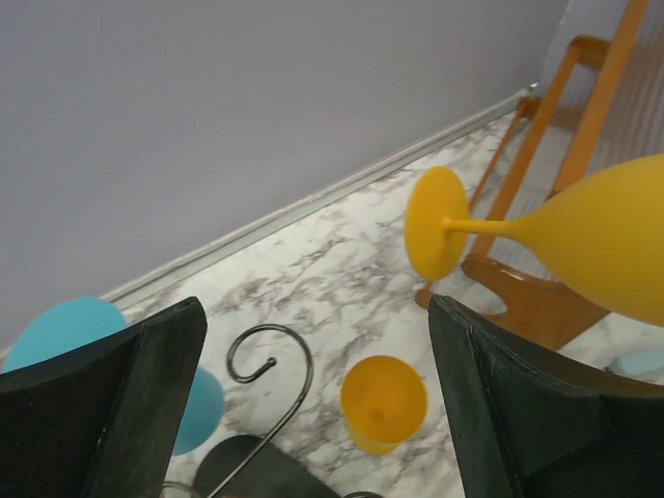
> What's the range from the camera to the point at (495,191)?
71.7 cm.
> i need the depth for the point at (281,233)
68.9 cm.
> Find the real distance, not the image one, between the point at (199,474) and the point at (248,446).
6.4 cm.
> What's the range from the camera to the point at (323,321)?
60.6 cm.
